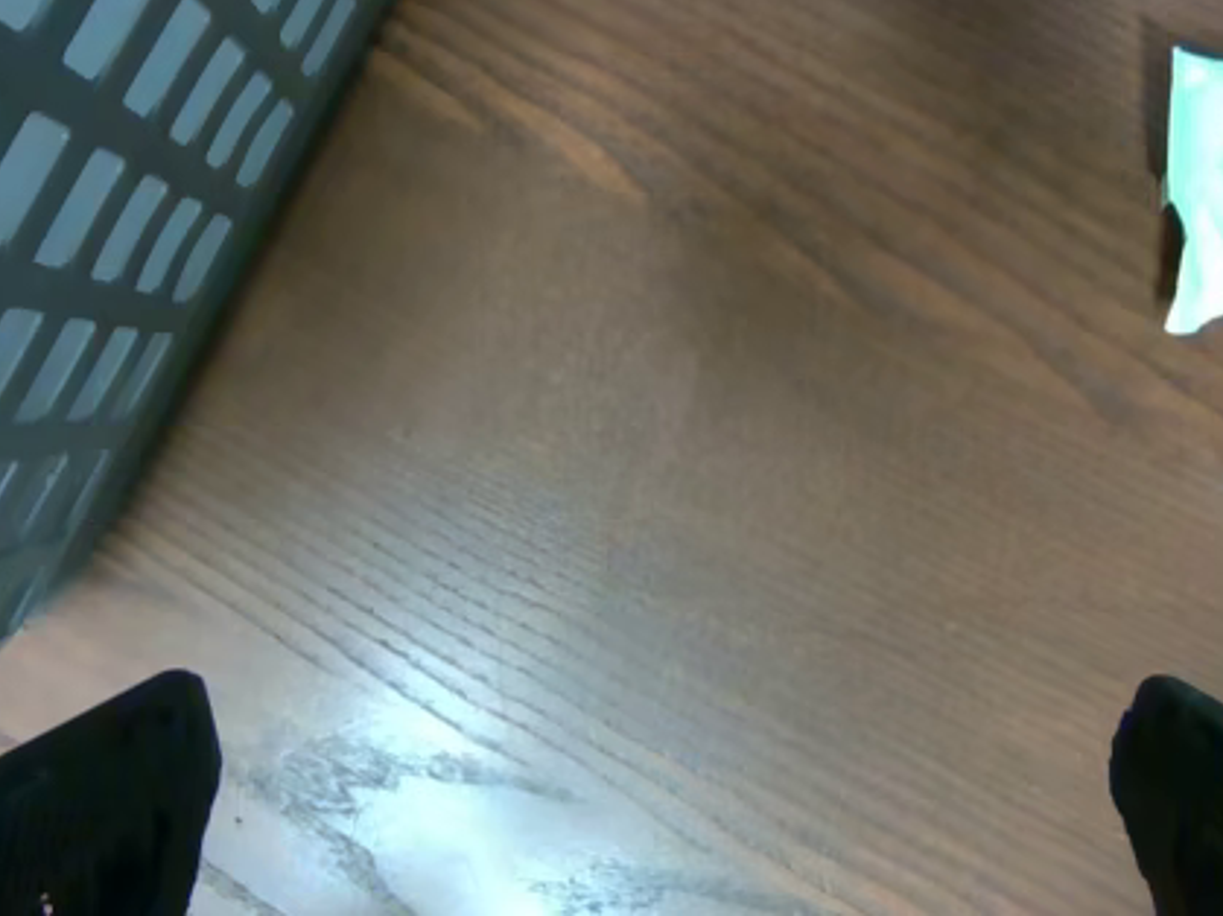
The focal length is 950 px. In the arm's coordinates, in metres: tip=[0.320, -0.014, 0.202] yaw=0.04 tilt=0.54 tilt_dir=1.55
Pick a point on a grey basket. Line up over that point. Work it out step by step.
Grey basket: pixel (42, 51)
Spot straight below the gripper: (634, 554)
Error right in the picture ≈ -0.105 m
Error up in the picture ≈ 0.097 m
Picture right, in the arm's axes = (cos(yaw), sin(yaw)) = (cos(0.04), sin(0.04)) = (0.999, 0.040)
Picture up, in the arm's axes = (-sin(yaw), cos(yaw)) = (-0.040, 0.999)
Move = error right × picture right + error up × picture up = -0.105 × (0.999, 0.040) + 0.097 × (-0.040, 0.999) = (-0.109, 0.093) m
Goal = tip + move = (0.320, -0.014) + (-0.109, 0.093) = (0.211, 0.079) m
Length of the move = √((-0.109)² + 0.093²) = 0.143 m
Already lined up (within 0.02 m)? 0.143 ≥ 0.02, so no
